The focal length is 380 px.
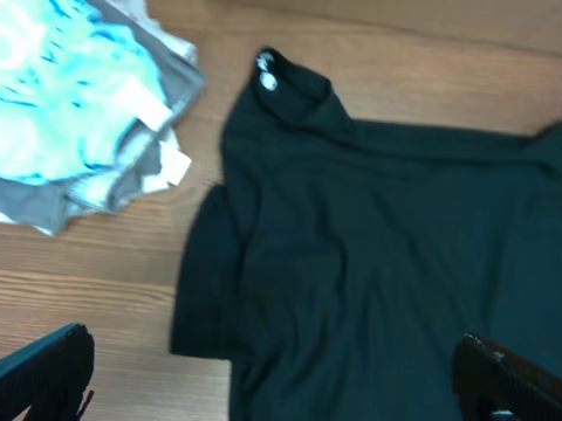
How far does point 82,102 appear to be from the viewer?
0.354 meters

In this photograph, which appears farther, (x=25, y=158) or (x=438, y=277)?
(x=438, y=277)

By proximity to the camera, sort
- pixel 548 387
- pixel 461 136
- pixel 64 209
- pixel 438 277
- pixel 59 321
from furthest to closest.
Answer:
1. pixel 461 136
2. pixel 438 277
3. pixel 59 321
4. pixel 64 209
5. pixel 548 387

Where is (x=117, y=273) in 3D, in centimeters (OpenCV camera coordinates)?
(-19.1, 7.3, 44.0)

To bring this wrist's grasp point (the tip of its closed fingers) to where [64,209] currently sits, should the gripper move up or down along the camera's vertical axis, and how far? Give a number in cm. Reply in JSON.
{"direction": "up", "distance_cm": 3.5}

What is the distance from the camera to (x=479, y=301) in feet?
1.589

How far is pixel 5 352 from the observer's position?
41.3 centimetres

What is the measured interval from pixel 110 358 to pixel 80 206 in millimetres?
176

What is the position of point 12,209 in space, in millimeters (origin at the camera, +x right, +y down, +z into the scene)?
(-267, -1, 371)

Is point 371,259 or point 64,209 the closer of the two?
point 64,209

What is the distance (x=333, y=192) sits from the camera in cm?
48.6

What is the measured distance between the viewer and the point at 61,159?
0.343 meters

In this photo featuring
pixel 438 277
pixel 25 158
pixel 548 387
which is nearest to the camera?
pixel 548 387

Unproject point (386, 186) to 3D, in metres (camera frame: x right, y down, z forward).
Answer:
(0.137, -0.031, 0.496)

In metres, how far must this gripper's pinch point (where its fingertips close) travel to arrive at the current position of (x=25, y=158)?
0.354

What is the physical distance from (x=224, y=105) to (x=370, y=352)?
355 millimetres

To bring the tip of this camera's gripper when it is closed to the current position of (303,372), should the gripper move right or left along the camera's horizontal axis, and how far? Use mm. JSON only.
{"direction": "right", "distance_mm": 29}

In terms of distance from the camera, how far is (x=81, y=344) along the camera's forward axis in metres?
0.090

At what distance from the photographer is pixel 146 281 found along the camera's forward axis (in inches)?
17.45

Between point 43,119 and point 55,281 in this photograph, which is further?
point 55,281

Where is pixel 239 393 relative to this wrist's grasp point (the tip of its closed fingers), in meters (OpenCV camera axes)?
(-0.046, 0.177, 0.340)

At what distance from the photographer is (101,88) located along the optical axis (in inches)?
13.85

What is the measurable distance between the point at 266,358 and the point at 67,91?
35.2cm

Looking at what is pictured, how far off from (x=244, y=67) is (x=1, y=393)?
0.484 meters

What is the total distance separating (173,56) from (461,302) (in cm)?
45.2

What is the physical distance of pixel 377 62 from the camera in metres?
0.521

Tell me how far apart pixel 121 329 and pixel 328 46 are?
1.458 feet
